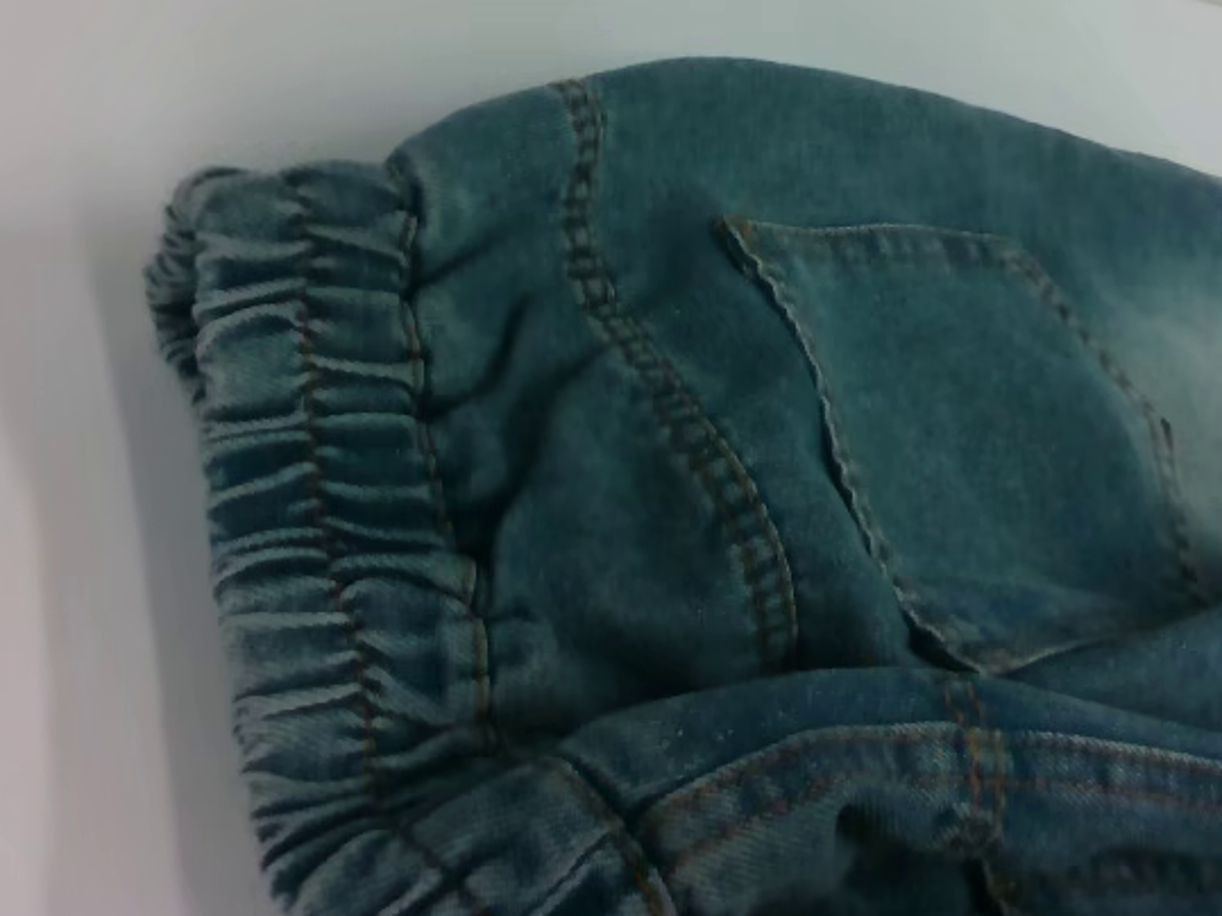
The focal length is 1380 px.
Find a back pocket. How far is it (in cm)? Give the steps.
Position in the image: (1003, 461)
Opposite edges: (901, 228), (1086, 642)
Apparent span = √((1086 − 901)² + (642 − 228)²) = 453 px
True span ≈ 11.0 cm
Depth = focal length × true span / apparent span = 1380 × 11.0 / 453 = 33.5 cm
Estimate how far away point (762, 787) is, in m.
0.23
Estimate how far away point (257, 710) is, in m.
0.21
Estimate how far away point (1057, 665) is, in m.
0.29
